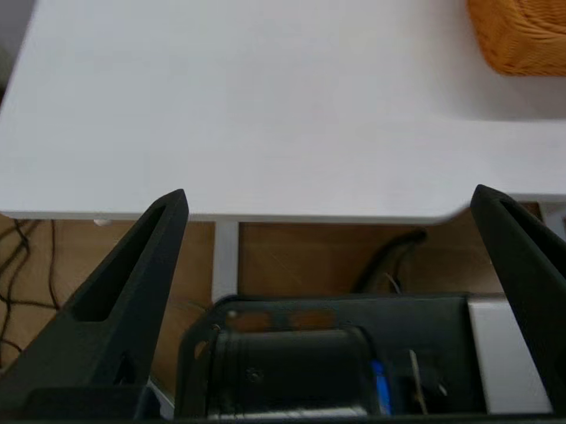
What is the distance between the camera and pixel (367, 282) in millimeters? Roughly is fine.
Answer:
Around 962 mm
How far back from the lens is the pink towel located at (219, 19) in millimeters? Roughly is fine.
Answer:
Can't see any pink towel
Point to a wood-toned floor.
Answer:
(302, 252)
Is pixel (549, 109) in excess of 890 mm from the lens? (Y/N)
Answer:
N
